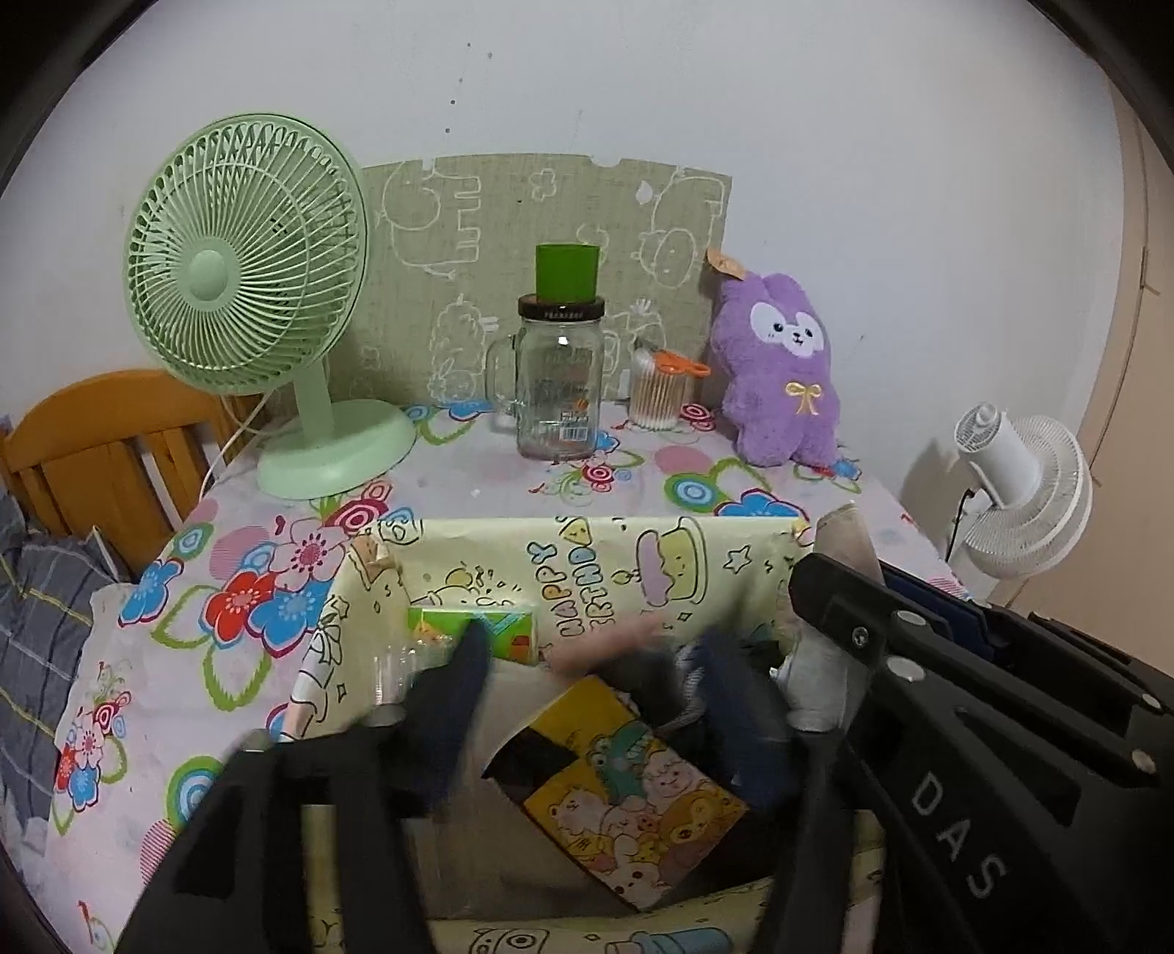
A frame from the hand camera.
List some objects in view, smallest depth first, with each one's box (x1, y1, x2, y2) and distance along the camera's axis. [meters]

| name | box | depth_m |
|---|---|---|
| yellow cartoon card box | [486, 677, 745, 910] | 0.113 |
| green small box | [407, 607, 537, 665] | 0.171 |
| green plastic cup | [535, 244, 599, 304] | 0.314 |
| glass mason jar | [486, 295, 605, 462] | 0.341 |
| green patterned board | [329, 154, 731, 405] | 0.389 |
| purple plush toy | [710, 272, 839, 467] | 0.390 |
| cotton swab container | [629, 340, 710, 431] | 0.419 |

